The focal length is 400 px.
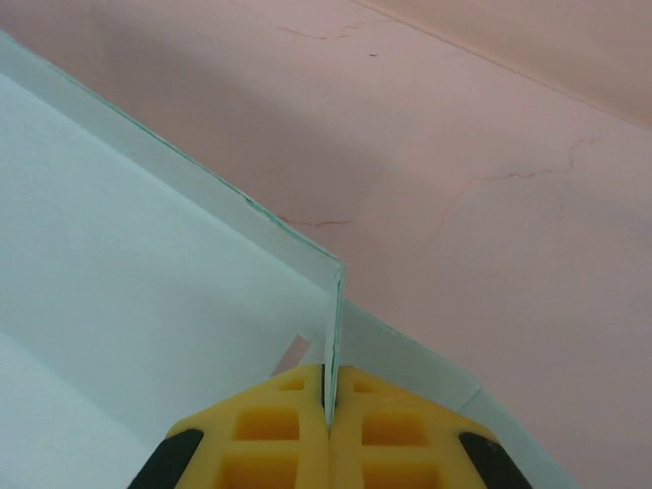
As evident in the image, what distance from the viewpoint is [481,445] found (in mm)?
60

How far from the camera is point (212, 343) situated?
0.208 metres

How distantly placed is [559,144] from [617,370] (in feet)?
0.611

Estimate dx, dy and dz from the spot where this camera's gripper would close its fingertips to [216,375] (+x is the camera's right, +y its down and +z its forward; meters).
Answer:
(-0.056, 0.032, 0.107)

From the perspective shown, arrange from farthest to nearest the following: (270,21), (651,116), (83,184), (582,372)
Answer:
(651,116) → (270,21) → (582,372) → (83,184)

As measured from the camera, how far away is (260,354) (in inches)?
8.28

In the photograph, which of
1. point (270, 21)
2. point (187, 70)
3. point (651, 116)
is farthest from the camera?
point (651, 116)

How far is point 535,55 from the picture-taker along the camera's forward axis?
1.207 feet

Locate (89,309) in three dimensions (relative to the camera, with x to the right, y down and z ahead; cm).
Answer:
(-11.9, 3.3, 20.1)

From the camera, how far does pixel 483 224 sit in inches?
11.31

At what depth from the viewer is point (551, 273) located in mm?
284

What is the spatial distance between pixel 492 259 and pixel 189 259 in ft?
0.655

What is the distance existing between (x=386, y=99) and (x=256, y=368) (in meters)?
0.226

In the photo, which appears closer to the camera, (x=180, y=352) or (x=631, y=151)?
(x=180, y=352)

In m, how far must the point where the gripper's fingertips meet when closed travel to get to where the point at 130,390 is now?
0.140

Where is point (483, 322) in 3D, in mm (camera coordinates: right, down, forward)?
(102, 50, 256)

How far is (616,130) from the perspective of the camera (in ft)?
1.200

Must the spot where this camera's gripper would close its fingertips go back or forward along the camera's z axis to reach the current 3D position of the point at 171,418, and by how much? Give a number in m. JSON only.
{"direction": "forward", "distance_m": 0.096}

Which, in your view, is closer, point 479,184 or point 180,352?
point 180,352

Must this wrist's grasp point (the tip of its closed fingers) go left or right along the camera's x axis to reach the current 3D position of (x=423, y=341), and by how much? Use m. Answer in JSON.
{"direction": "right", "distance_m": 0.059}

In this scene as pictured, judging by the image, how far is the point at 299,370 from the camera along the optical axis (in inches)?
3.50

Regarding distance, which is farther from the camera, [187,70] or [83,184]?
[187,70]

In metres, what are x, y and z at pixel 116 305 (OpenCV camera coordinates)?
(-0.107, 0.031, 0.205)

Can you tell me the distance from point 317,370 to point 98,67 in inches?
10.89

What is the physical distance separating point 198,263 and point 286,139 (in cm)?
10.9

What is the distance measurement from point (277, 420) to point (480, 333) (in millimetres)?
212

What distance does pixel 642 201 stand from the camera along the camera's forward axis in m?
0.336
